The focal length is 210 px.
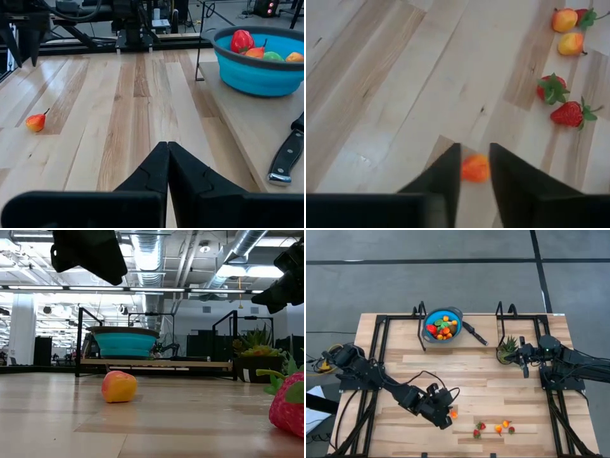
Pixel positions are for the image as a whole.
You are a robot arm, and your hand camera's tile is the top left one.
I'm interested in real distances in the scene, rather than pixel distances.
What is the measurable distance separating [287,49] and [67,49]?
2.058ft

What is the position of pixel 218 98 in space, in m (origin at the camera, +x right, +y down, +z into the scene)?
(0.119, -0.029, 0.370)

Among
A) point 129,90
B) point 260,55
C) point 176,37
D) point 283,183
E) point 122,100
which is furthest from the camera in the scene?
point 176,37

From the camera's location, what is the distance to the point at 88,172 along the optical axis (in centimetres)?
30.5

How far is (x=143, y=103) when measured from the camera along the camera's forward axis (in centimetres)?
44.7

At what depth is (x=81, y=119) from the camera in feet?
1.336

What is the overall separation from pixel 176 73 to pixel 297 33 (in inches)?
10.67

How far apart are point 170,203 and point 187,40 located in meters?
0.606

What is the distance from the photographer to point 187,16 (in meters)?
3.482

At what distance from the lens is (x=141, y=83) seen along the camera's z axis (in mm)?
520

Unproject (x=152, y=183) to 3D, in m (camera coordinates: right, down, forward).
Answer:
(0.000, 0.021, 0.063)

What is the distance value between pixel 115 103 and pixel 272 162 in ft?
1.024

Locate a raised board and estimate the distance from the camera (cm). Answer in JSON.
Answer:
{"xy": [243, 120], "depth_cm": 31.9}

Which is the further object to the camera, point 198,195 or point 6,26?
point 6,26

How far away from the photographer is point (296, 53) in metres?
0.374

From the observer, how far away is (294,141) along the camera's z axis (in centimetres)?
26.5

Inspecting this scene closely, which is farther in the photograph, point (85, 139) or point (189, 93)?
point (189, 93)

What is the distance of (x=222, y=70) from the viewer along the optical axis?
0.386 meters
